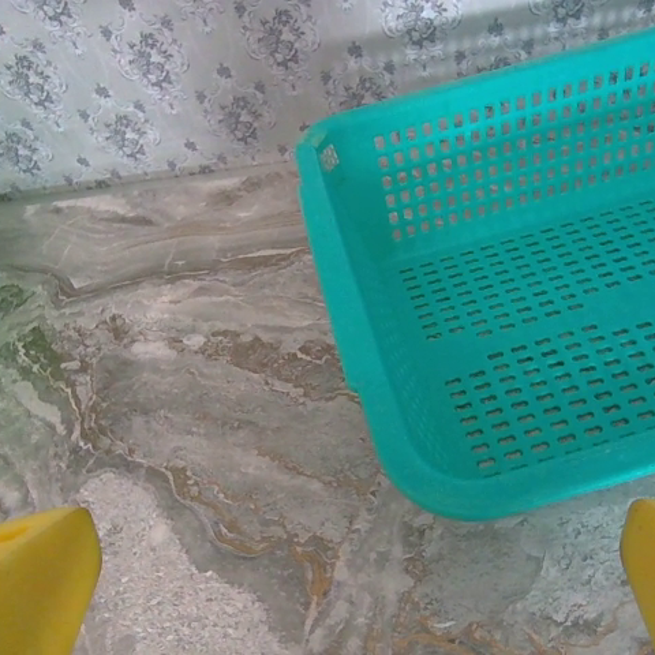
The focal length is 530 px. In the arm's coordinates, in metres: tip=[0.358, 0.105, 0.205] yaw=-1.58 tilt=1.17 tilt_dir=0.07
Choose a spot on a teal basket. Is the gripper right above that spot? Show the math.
Teal basket: at (572, 343)
Where the gripper would land: below the picture
Gap right in the picture ≈ 0.100 m
Gap up in the picture ≈ 0.169 m
Picture right, in the arm's axes = (cos(yaw), sin(yaw)) = (cos(-1.58), sin(-1.58)) = (-0.009, -1.000)
Picture up, in the arm's axes = (-sin(yaw), cos(yaw)) = (1.000, -0.009)
Move = gap right × picture right + gap up × picture up = 0.100 × (-0.009, -1.000) + 0.169 × (1.000, -0.009) = (0.168, -0.102) m
New position = tip + move = (0.358, 0.105) + (0.168, -0.102) = (0.526, 0.003) m
Length of the move = √(0.168² + (-0.102)²) = 0.197 m
Lined up (within 0.02 m)? 0.197 ≥ 0.02, so no
